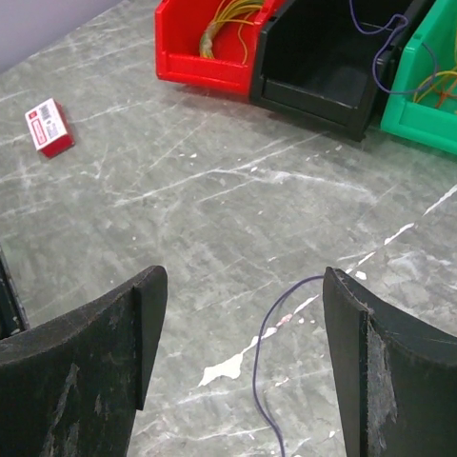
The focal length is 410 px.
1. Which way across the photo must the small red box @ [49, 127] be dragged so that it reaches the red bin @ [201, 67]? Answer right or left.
Right.
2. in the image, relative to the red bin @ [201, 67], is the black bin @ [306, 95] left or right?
Right.
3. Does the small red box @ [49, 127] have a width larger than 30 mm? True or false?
True.
